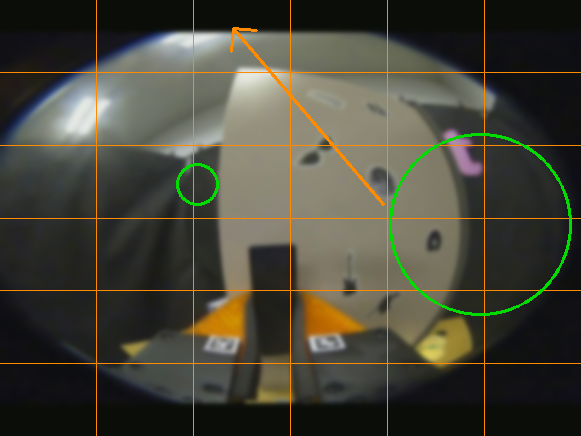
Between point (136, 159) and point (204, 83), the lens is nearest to point (136, 159).
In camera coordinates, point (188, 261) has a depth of 1139 millimeters.
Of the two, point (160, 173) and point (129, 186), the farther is point (160, 173).
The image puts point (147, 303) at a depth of 791 millimeters.
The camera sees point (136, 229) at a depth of 864 millimeters.
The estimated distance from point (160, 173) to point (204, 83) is 1582 millimeters.
